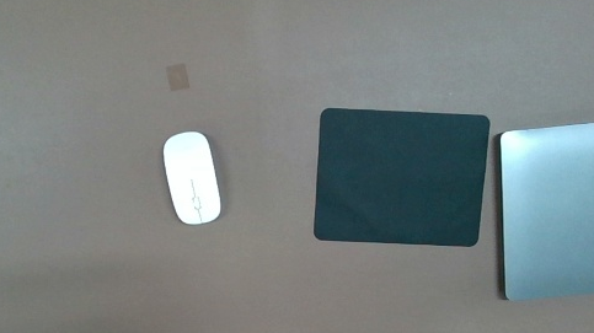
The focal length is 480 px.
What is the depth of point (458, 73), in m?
0.575
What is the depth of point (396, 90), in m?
0.579
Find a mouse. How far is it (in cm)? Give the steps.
Location: (190, 171)
Edges: (182, 133), (200, 224)
Size in the image = sqrt((200 - 182)^2 + (224 - 133)^2) = 93 px
Actual size: about 11.2 cm
Distance = focal length * actual size / size in the image = 480 * 11.2 / 93 = 57.8 cm
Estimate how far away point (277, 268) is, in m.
0.607
